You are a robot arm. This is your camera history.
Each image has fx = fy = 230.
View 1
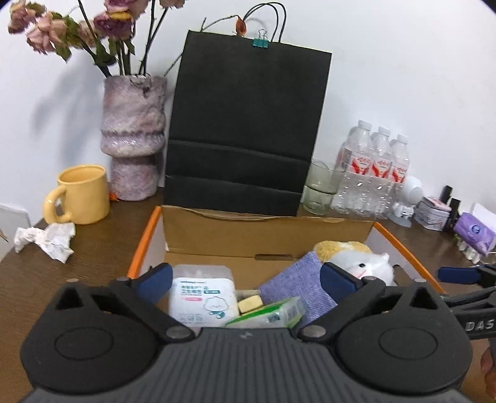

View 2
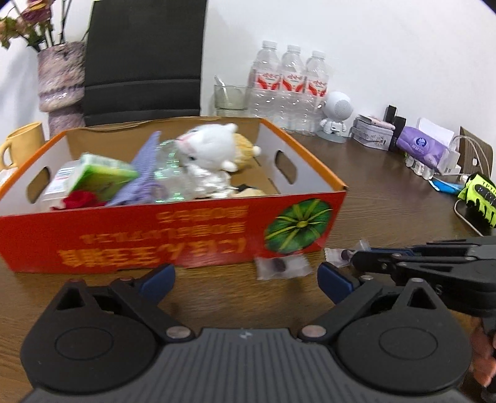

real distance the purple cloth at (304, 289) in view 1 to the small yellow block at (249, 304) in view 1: 5.2 centimetres
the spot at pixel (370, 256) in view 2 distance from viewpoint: 17.9 centimetres
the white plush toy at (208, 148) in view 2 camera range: 22.0 centimetres
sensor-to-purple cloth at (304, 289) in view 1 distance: 20.1 centimetres
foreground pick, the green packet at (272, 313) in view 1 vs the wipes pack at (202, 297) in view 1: the green packet
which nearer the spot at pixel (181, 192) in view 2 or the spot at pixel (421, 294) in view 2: the spot at pixel (421, 294) in view 2
